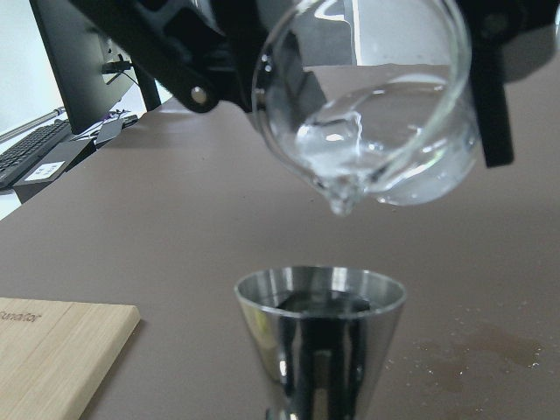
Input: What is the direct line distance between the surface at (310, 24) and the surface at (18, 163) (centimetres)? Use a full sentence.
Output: The distance from the surface at (310, 24) to the surface at (18, 163) is 110.3 centimetres.
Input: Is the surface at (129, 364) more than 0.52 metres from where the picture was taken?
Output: No.
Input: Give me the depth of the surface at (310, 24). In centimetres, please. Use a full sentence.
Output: Seen from the camera, the surface at (310, 24) lies at a depth of 9.7 centimetres.
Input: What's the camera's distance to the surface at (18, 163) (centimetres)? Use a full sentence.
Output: The surface at (18, 163) sits 98.9 centimetres from the camera.
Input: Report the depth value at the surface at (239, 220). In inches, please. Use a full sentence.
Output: Relative to the camera, the surface at (239, 220) sits at a depth of 19.8 inches.
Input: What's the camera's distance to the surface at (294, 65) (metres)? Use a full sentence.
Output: Relative to the camera, the surface at (294, 65) sits at a depth of 0.103 metres.
